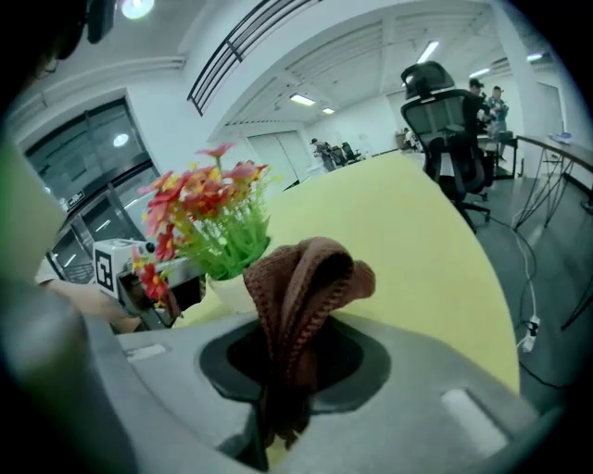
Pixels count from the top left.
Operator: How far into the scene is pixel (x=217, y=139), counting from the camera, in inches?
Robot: Looks like 100.8 inches.
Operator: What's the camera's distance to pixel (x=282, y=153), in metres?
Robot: I'd estimate 4.531 metres.
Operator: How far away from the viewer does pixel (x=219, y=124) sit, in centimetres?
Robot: About 207.4 centimetres from the camera.
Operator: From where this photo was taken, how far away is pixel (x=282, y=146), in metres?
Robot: 4.554 metres from the camera.
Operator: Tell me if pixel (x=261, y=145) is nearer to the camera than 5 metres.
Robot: yes
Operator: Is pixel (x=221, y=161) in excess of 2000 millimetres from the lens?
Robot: yes
